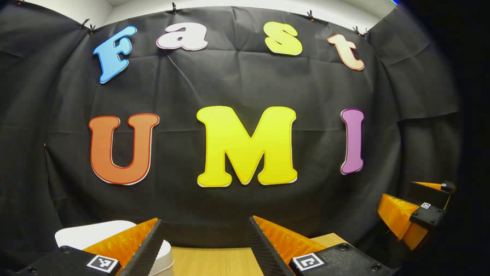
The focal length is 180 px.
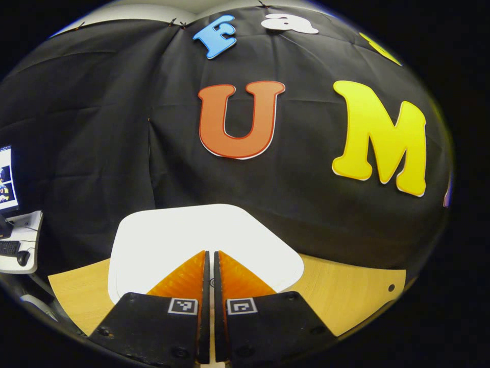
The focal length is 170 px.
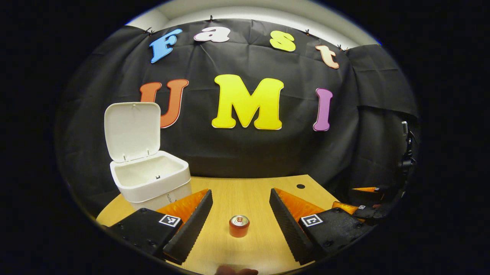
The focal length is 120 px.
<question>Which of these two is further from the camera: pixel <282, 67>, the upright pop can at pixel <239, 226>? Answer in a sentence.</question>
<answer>Of the two, pixel <282, 67> and the upright pop can at pixel <239, 226>, the farther is pixel <282, 67>.</answer>
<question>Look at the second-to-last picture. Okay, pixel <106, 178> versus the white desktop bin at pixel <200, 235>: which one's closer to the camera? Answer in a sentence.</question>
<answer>From the camera's viewpoint, the closer of pixel <106, 178> and the white desktop bin at pixel <200, 235> is the white desktop bin at pixel <200, 235>.</answer>
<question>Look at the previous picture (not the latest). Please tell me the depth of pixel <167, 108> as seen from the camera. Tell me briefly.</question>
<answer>The range from the camera to pixel <167, 108> is 54.3cm.</answer>
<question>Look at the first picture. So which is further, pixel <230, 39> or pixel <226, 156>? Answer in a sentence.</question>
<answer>Comparing how far pixel <230, 39> and pixel <226, 156> are from the camera, the farther is pixel <230, 39>.</answer>
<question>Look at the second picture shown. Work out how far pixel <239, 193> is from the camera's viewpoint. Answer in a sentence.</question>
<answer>By my estimate, pixel <239, 193> is 51.5cm from the camera.</answer>
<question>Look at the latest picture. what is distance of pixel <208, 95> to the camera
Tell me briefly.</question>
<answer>The camera is separated from pixel <208, 95> by 52.7cm.</answer>
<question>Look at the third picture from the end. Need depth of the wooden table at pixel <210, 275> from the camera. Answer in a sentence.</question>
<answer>The camera sees the wooden table at pixel <210, 275> at a depth of 38.8cm.</answer>
